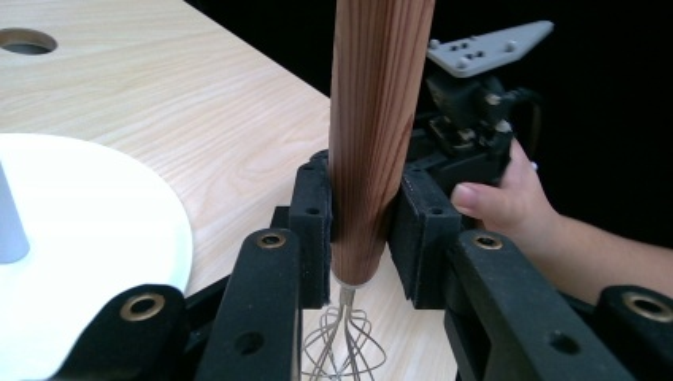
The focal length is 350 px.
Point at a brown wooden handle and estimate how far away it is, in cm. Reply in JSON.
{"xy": [381, 30], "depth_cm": 6.8}
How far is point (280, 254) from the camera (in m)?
0.071
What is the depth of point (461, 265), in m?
0.072
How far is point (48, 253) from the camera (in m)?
0.215
